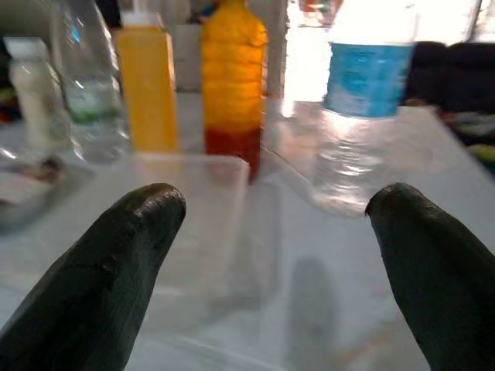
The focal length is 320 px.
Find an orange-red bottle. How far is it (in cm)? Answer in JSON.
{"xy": [232, 85], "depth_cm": 28.9}
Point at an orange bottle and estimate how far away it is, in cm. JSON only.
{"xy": [147, 97], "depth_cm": 31.9}
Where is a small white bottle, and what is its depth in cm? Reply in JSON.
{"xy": [32, 93], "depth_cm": 38.3}
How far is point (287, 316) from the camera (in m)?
0.182
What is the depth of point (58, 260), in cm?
6.8
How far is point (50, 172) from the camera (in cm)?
28.8
